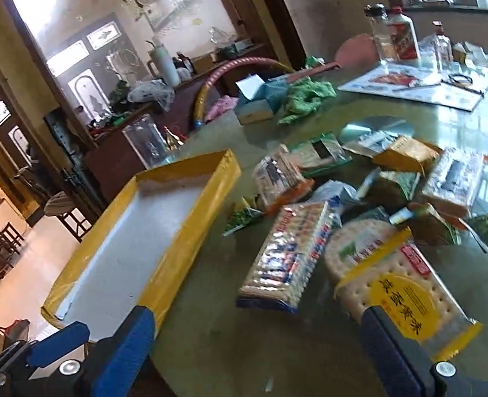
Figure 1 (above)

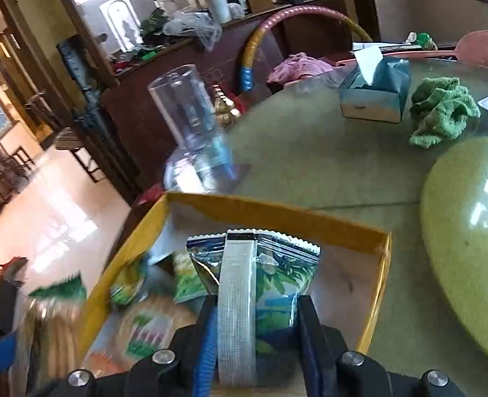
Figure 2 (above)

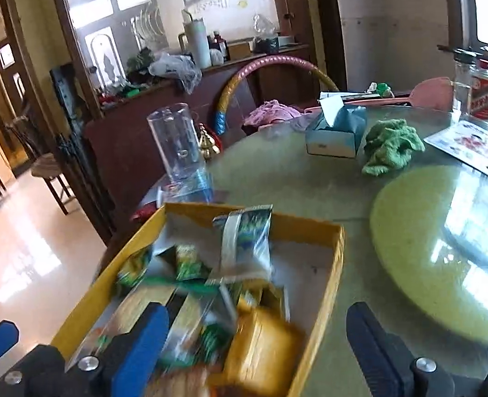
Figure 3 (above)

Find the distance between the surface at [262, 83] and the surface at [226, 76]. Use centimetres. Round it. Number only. 21
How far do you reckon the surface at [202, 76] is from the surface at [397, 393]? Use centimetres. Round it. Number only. 138
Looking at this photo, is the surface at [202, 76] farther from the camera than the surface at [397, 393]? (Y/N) Y
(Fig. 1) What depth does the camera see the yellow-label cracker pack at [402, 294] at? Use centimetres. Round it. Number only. 15
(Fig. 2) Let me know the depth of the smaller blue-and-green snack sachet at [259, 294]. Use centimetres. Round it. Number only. 10
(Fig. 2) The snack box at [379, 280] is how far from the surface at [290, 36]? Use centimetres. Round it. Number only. 136
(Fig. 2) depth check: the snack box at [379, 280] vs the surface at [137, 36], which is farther surface at [137, 36]
